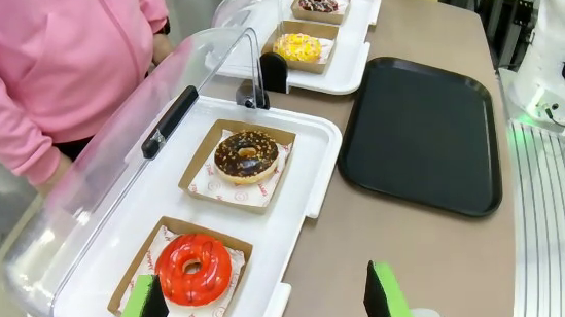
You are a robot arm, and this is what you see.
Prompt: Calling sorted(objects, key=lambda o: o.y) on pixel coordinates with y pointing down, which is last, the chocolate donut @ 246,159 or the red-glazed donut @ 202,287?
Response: The red-glazed donut.

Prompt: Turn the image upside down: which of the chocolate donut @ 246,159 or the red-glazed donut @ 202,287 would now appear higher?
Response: The red-glazed donut.

